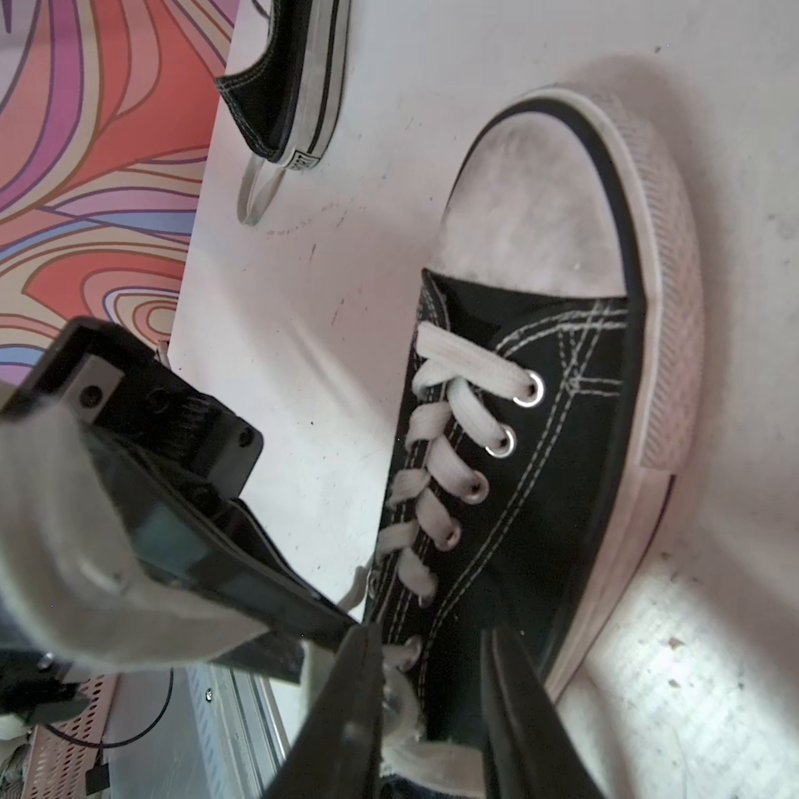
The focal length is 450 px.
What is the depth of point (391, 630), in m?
0.15
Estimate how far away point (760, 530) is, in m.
0.10
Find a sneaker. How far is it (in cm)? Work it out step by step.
Location: (281, 98)
Edge pixels: (228, 106), (336, 115)
Apparent size = sqrt((336 - 228)**2 + (115 - 106)**2) = 108 px
True size ~ 6.0 cm
Depth = focal length * true size / apparent size = 450 * 6.0 / 108 = 25.0 cm
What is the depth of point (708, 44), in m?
0.12
